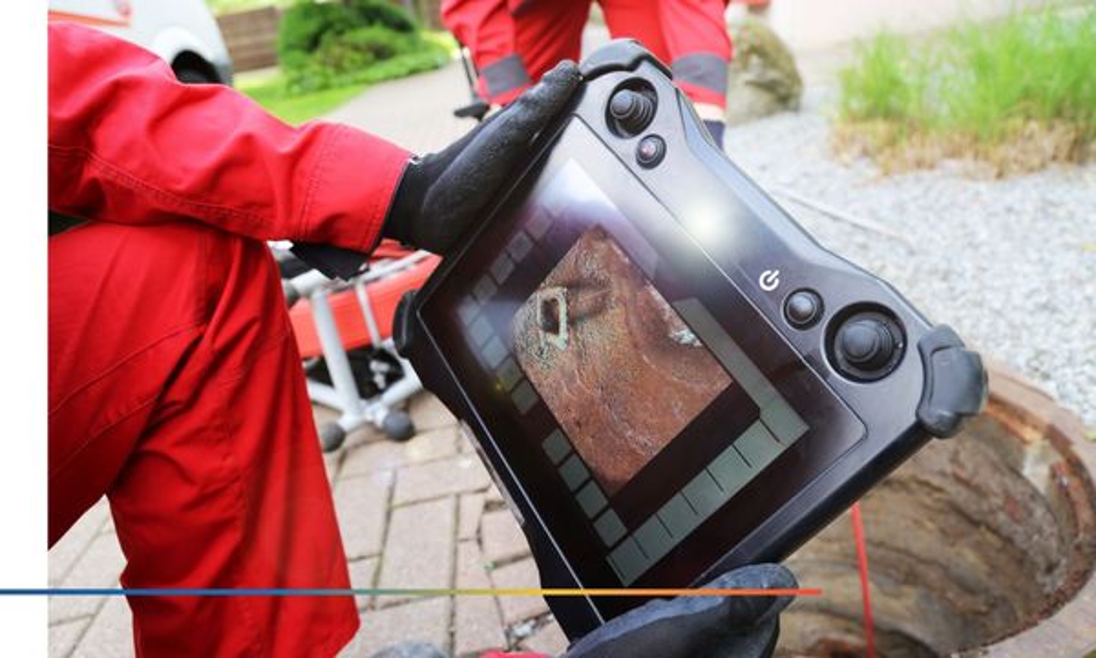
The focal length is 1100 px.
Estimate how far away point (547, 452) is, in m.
0.763
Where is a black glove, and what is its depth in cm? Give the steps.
Pixel: (461, 178)
Endpoints: (326, 273), (578, 79)
Apparent size = √((578 − 326)² + (273 − 79)²) = 318 px
Actual size ≈ 22.5 cm
Distance = focal length × actual size / apparent size = 1100 × 22.5 / 318 = 77.8 cm
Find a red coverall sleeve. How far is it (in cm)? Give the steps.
Pixel: (200, 152)
Endpoints: (50, 108), (386, 207)
Apparent size = √((386 − 50)² + (207 − 108)²) = 350 px
Actual size ≈ 24.6 cm
Distance = focal length × actual size / apparent size = 1100 × 24.6 / 350 = 77.3 cm
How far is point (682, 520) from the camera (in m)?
0.687
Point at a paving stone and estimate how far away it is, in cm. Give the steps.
Pixel: (400, 452)
Endpoints: (342, 465), (455, 439)
Apparent size = √((455 − 342)² + (465 − 439)²) = 116 px
Actual size ≈ 16.5 cm
Distance = focal length × actual size / apparent size = 1100 × 16.5 / 116 = 156.5 cm
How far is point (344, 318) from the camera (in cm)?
163.3
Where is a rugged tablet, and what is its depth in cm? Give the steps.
Pixel: (667, 355)
Endpoints: (492, 212), (848, 503)
Apparent size = √((848 − 492)² + (503 − 212)²) = 460 px
Actual size ≈ 29.6 cm
Distance = focal length × actual size / apparent size = 1100 × 29.6 / 460 = 70.8 cm
